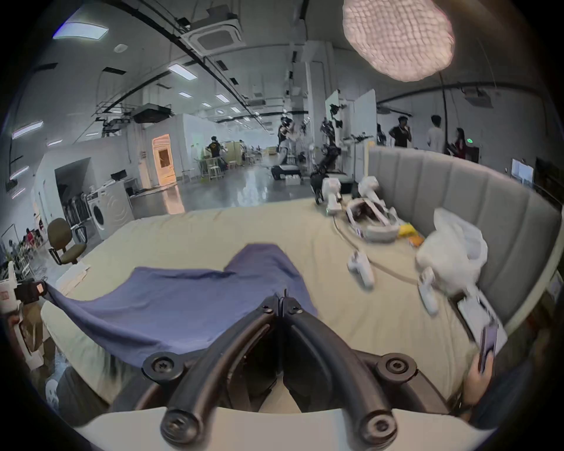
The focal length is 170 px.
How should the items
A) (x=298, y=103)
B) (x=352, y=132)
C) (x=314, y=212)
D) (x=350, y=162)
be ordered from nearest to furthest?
(x=314, y=212) < (x=352, y=132) < (x=350, y=162) < (x=298, y=103)

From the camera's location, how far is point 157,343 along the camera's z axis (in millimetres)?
253

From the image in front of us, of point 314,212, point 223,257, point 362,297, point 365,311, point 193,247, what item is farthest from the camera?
point 314,212

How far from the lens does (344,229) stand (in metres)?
0.681

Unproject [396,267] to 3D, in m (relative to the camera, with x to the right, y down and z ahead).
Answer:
(0.359, 0.131, 0.438)

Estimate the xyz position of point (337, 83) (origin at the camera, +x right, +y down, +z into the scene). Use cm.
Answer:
(196.3, -506.5, 432.2)

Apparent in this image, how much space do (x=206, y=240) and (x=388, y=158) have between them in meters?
0.987

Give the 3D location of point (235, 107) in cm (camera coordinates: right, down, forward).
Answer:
(-208.1, -525.8, 606.5)

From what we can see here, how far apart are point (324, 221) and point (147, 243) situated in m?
0.904

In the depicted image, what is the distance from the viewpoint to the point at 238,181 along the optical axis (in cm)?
452.1

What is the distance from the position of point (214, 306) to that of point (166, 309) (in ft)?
0.490

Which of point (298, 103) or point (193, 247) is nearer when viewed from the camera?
point (193, 247)

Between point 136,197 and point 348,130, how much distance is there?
24.138 ft

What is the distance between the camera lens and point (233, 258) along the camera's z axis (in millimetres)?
547

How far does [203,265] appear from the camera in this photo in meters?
0.520

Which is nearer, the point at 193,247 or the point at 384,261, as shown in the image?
the point at 384,261

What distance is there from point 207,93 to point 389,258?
8334mm

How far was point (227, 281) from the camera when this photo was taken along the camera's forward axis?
1.491 feet

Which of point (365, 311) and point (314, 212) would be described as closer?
point (365, 311)

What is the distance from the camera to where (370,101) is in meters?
1.893

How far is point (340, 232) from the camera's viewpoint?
0.664 metres

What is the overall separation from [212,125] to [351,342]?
28.195 feet

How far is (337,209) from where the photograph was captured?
792 millimetres
